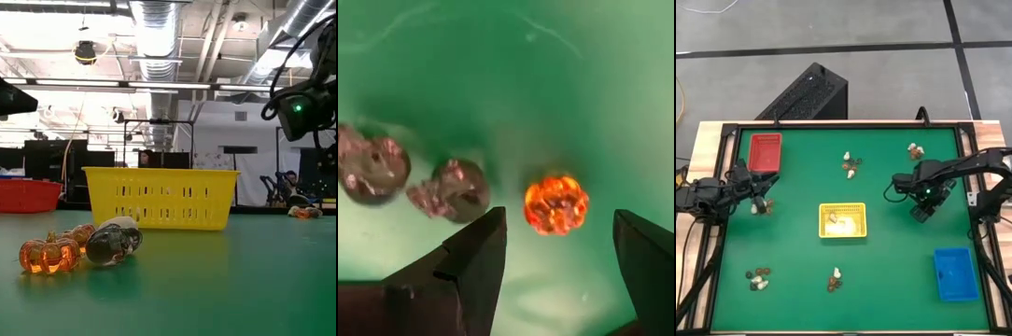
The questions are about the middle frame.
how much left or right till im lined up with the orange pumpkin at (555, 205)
0.003m left.
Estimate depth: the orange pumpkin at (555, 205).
0.102m or so.
